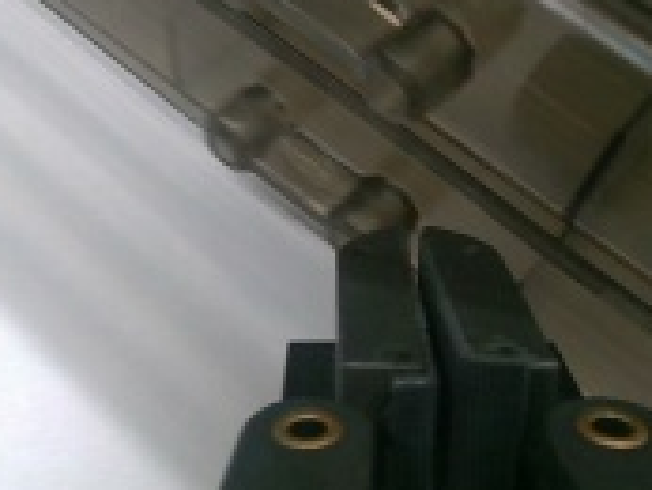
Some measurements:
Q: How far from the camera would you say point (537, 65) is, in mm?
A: 88 millimetres.
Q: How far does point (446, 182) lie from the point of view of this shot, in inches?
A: Around 3.9 inches.
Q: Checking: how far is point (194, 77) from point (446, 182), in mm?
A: About 59 millimetres apart.
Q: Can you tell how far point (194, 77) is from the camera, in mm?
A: 139 millimetres from the camera.
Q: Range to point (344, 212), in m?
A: It's about 0.115 metres away.
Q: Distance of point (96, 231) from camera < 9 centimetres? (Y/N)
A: N
